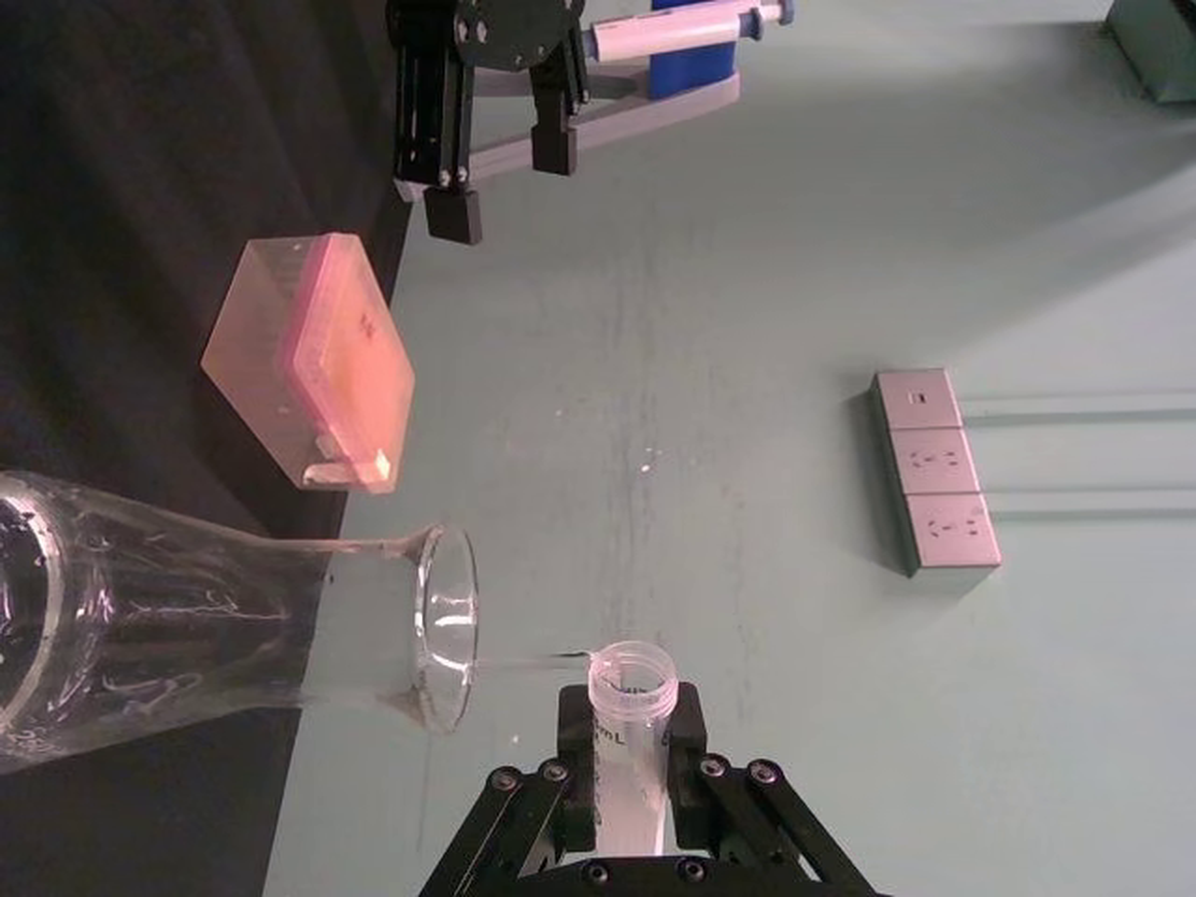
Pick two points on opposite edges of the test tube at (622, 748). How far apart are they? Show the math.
Real size ≈ 1.4 cm
Opposite edges: (595, 748), (666, 748)
Apparent size = 666 − 595 = 71 px
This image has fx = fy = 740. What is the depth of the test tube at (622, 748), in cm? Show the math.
Depth = focal length × real size ÷ apparent size = 740 × 1.4 ÷ 71 = 14.6 cm
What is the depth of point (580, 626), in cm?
79.0
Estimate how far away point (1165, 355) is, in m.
0.940
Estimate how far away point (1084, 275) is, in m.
1.010
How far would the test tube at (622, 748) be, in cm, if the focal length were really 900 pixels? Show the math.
Depth = focal length × real size ÷ apparent size = 900 × 1.4 ÷ 71 = 17.7 cm
